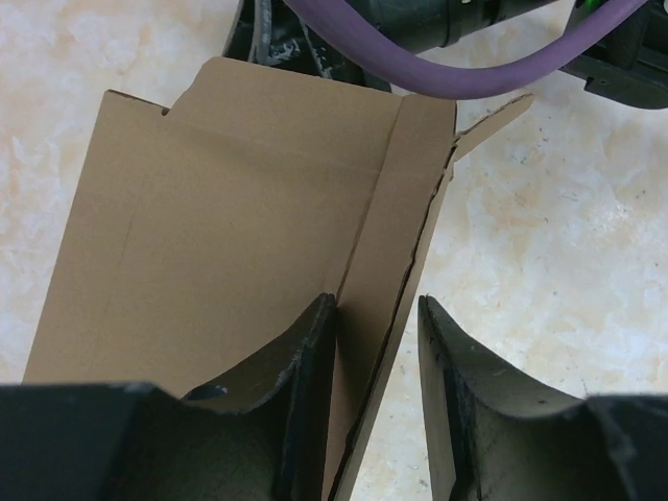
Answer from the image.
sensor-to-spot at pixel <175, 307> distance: 18.4 cm
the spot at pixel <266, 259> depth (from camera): 16.8 cm
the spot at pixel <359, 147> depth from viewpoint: 15.7 cm
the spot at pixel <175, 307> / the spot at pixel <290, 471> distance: 12.7 cm
